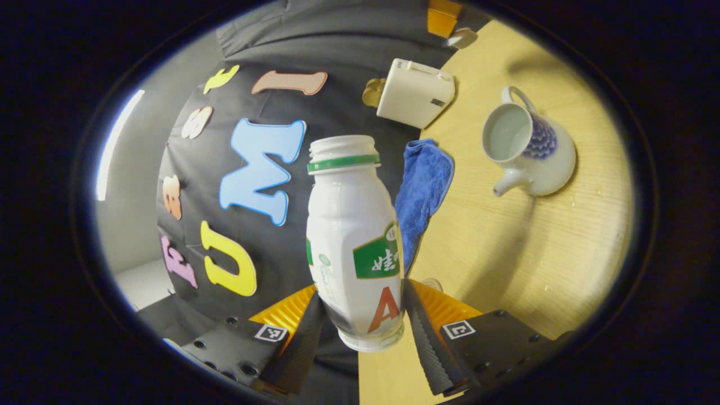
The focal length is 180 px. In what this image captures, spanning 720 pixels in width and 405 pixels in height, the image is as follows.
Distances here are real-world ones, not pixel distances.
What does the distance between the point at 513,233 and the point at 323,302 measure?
209 mm

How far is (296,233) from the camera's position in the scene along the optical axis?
1.851 feet

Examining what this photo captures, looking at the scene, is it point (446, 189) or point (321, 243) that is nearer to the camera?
point (321, 243)

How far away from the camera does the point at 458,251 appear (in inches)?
9.74

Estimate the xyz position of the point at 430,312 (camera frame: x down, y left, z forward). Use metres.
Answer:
(0.071, -0.041, 0.084)

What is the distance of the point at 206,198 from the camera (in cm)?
54.1

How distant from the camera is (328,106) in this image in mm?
540

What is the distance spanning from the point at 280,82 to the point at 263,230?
0.69m

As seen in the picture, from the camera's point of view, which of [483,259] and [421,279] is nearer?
[483,259]

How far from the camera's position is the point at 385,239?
9.0cm

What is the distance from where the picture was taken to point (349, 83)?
535mm

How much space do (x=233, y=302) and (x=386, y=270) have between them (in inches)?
36.21

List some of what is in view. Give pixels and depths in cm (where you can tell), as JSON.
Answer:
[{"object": "white water bottle", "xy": [352, 236]}, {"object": "cloth", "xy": [422, 191], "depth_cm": 40.3}, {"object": "wooden table", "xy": [506, 253], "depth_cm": 14.9}]

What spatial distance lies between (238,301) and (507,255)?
0.95m

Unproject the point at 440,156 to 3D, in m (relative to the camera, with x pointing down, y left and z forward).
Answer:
(-0.128, -0.179, 0.360)

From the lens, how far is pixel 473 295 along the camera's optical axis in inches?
6.80

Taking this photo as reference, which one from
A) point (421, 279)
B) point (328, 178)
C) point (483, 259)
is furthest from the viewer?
point (421, 279)

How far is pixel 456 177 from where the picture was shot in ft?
1.03
